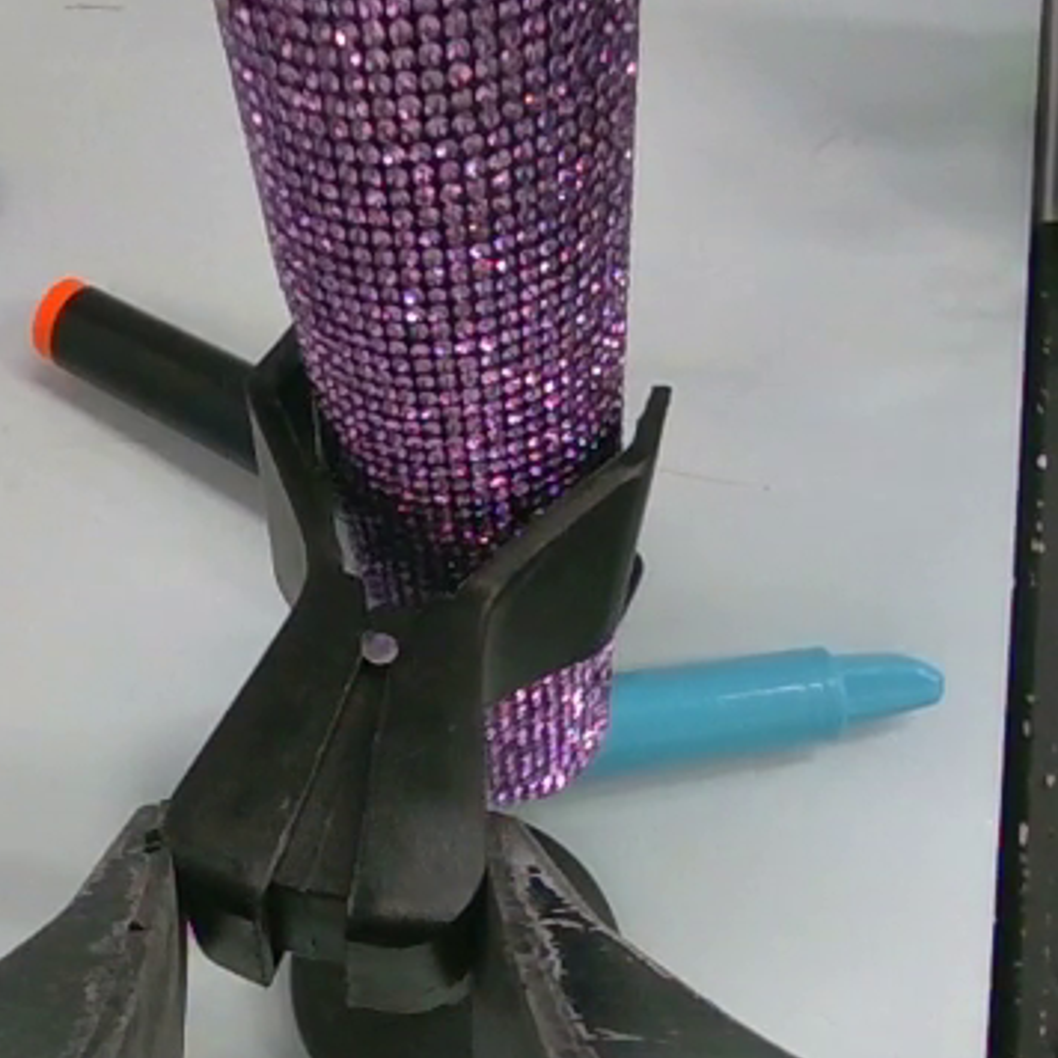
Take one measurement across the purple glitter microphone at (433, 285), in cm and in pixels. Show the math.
Real size: about 3.7 cm
Edges: (280, 285), (625, 285)
Size in the image = 625 - 280 = 345 px
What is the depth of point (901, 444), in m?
0.464
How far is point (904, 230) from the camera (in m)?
0.486
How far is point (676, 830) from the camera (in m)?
0.434
